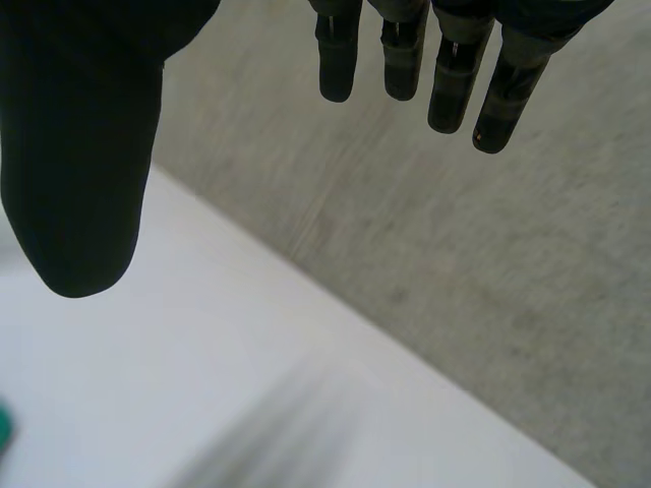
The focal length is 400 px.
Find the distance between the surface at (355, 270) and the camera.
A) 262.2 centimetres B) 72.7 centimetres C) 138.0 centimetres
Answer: B
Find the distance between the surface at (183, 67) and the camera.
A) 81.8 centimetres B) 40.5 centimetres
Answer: A
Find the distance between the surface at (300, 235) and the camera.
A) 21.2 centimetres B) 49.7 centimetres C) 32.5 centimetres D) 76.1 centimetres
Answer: D
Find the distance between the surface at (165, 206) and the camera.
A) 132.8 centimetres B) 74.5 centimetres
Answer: B
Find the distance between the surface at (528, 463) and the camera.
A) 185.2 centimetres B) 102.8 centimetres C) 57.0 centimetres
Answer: C
